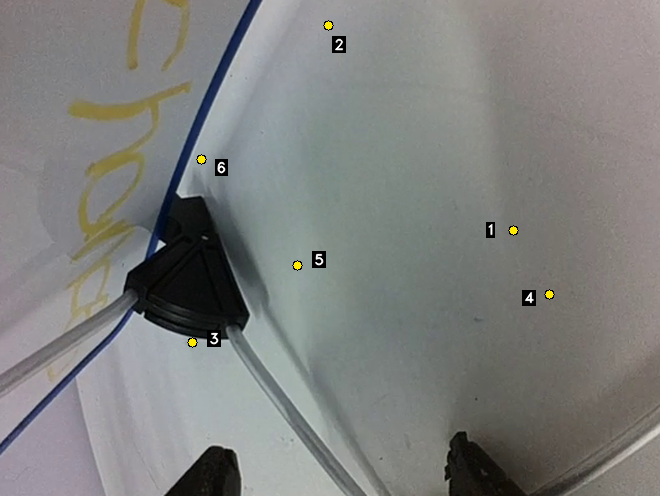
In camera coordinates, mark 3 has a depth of 19.7 cm.
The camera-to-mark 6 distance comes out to 18.6 cm.
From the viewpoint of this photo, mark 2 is 12.6 cm away.
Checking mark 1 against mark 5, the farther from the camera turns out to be mark 5.
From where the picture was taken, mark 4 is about 8.1 cm away.
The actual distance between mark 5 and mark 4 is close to 8.0 cm.
